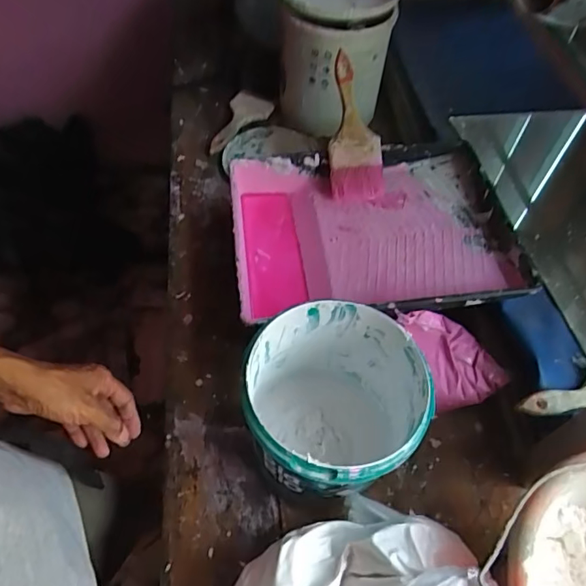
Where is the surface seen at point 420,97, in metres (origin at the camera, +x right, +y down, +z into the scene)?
(0.226, -0.347, 0.900)

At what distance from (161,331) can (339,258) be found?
0.93m

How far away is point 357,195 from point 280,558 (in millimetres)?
500

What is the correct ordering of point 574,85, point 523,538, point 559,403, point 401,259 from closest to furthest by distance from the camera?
point 523,538 → point 559,403 → point 401,259 → point 574,85

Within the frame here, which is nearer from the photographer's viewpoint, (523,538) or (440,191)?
(523,538)

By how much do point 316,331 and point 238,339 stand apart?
14.8 cm

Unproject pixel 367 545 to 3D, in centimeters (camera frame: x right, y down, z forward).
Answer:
(6.3, 21.3, 42.8)

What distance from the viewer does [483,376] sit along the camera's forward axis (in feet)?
1.97

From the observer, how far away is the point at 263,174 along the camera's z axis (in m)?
0.75

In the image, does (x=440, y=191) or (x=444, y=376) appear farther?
(x=440, y=191)

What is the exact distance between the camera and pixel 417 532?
43.3cm

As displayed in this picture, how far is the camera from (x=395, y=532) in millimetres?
430

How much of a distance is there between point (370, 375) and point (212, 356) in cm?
20.1

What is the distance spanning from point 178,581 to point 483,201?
59.9 centimetres

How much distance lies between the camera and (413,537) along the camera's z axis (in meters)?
0.42

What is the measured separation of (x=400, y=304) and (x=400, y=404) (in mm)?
115

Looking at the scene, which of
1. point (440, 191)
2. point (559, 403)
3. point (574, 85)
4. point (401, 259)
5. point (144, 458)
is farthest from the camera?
point (144, 458)

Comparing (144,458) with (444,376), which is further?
(144,458)

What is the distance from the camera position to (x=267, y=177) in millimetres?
758

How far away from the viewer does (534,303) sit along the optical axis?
633 mm

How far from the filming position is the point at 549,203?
142.3 cm

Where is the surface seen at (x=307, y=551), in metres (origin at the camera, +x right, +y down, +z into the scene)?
(0.013, 0.223, 0.437)

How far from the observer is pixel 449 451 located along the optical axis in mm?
579
